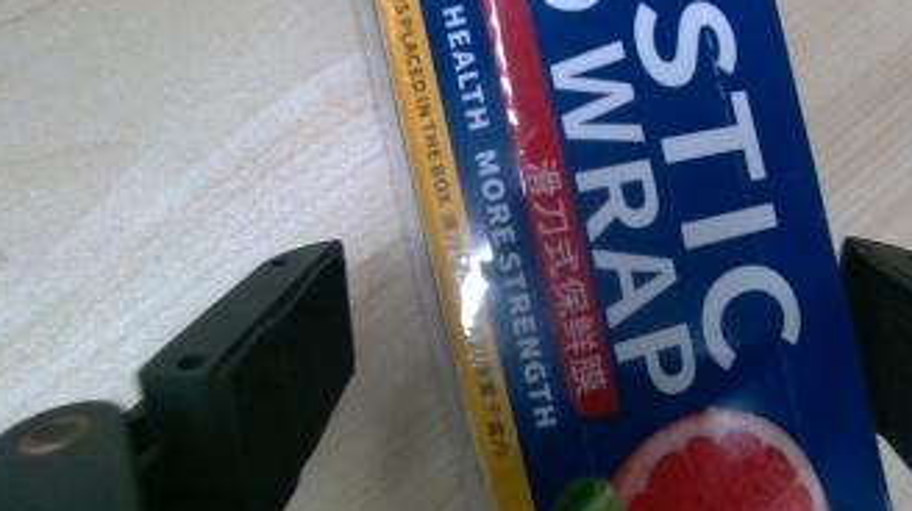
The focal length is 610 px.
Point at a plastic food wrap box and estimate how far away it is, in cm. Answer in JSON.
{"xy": [610, 159], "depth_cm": 7.1}
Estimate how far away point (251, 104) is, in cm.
11.3
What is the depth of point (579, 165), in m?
0.070
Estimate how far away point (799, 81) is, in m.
0.139
